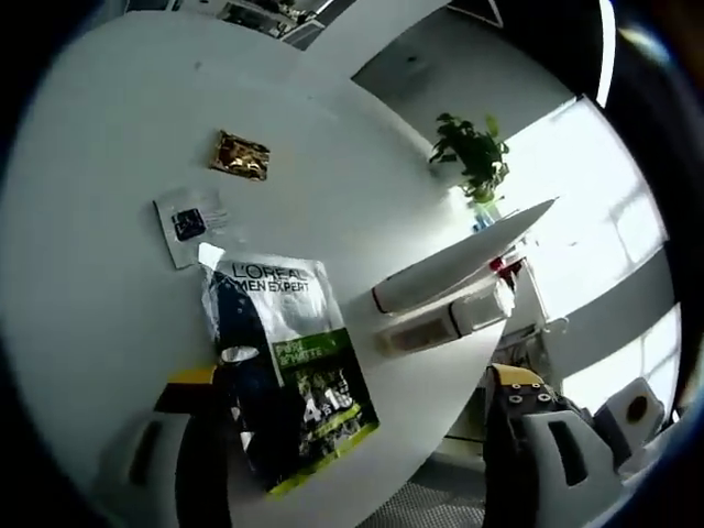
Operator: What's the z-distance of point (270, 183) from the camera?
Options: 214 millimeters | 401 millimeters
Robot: 214 millimeters
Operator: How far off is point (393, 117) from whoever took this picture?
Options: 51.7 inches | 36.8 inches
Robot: 36.8 inches
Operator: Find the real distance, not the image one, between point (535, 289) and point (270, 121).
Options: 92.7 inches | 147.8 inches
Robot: 92.7 inches
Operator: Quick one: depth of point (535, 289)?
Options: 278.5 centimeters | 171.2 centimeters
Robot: 171.2 centimeters
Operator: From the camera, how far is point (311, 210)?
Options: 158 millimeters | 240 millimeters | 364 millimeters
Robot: 240 millimeters
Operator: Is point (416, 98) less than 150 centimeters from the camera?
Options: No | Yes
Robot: No
